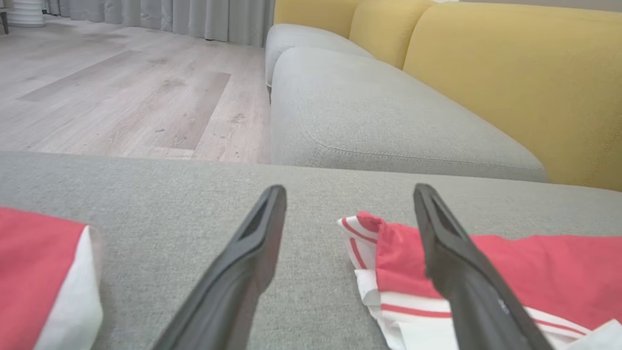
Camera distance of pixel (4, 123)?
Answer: 1.14 m
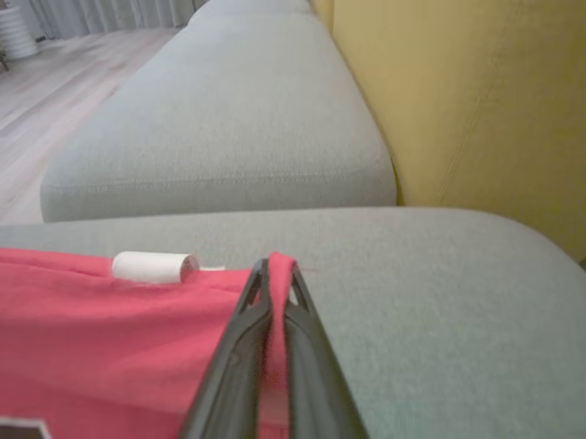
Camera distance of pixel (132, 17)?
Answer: 2.88 m
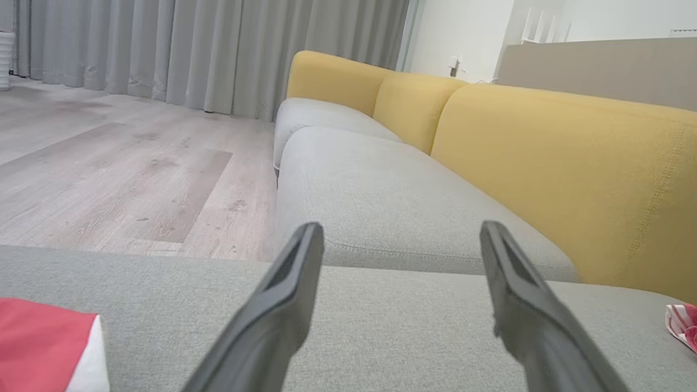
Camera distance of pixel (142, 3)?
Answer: 3.22 m
